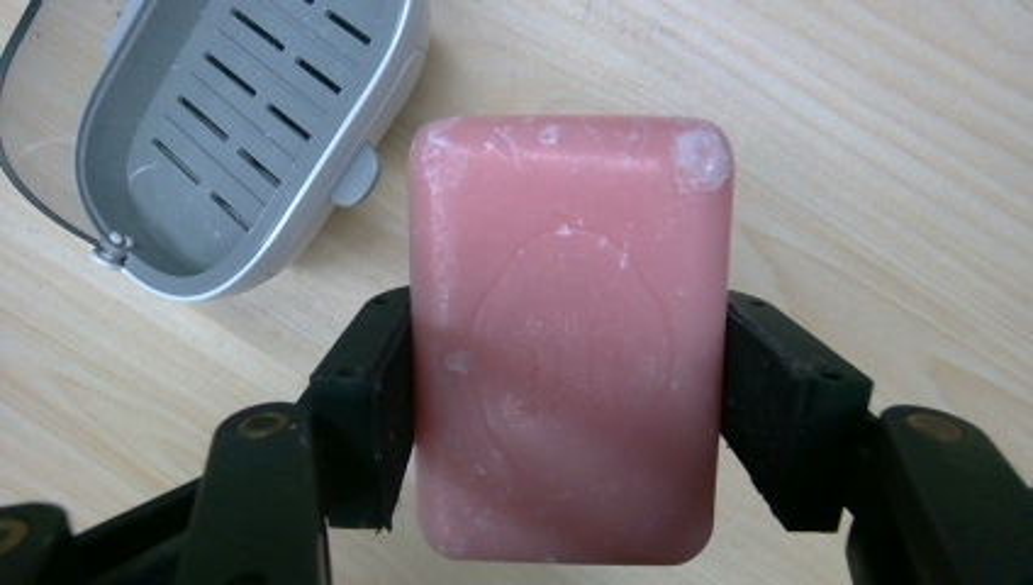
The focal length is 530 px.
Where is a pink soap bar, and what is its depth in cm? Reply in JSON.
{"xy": [571, 208], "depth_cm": 7.9}
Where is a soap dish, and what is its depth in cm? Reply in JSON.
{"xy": [237, 106], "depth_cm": 16.5}
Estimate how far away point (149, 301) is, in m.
0.21
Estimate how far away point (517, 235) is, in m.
0.08
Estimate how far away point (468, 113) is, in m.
0.19
